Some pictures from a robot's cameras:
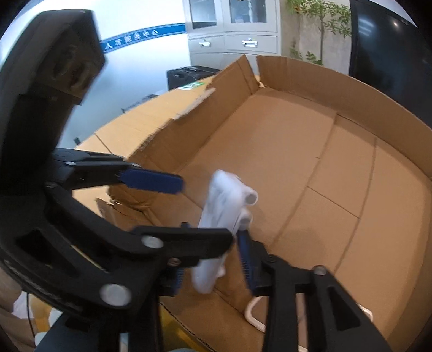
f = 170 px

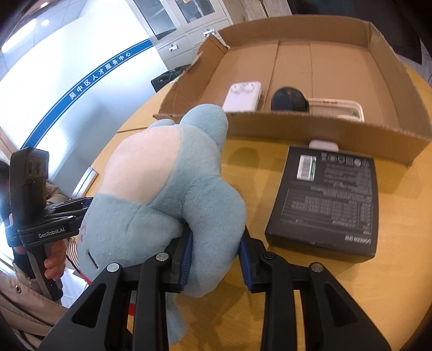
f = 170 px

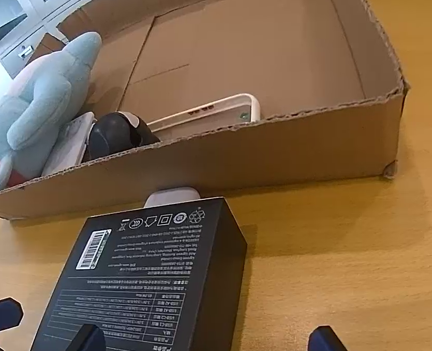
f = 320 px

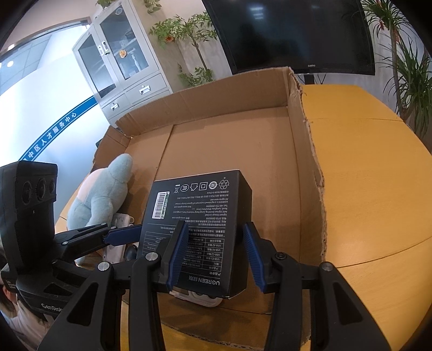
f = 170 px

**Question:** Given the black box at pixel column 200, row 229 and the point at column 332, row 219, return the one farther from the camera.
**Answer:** the point at column 332, row 219

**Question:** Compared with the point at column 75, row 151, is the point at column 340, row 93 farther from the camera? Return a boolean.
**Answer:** false

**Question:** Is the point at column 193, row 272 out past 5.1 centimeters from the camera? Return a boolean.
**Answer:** true

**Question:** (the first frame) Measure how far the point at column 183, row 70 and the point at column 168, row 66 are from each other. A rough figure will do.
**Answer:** about 29 centimeters

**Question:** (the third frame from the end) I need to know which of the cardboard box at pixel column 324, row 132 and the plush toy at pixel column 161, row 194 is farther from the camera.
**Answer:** the cardboard box

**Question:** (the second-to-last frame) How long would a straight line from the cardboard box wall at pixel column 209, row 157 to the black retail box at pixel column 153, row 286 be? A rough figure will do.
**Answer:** about 8 centimeters

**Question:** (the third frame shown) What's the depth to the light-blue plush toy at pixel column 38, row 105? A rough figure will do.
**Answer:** about 26 centimeters

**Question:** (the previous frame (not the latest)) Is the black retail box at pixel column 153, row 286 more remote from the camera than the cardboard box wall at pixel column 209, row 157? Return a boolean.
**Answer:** false

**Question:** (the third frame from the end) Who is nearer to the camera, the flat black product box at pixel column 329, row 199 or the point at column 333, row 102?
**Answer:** the flat black product box at pixel column 329, row 199

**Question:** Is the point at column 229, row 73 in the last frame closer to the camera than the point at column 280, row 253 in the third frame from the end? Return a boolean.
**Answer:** false

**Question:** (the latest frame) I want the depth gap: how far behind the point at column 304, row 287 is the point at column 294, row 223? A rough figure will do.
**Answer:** about 11 centimeters

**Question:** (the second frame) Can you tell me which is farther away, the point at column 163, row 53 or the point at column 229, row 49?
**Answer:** the point at column 163, row 53

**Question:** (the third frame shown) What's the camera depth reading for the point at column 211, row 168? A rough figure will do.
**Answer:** about 19 centimeters

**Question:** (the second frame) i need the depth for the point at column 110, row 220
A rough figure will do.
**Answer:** about 8 centimeters

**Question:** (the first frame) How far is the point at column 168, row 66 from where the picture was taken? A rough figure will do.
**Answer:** about 109 centimeters

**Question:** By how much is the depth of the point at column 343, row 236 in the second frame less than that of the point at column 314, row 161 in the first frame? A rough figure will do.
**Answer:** 10 centimeters

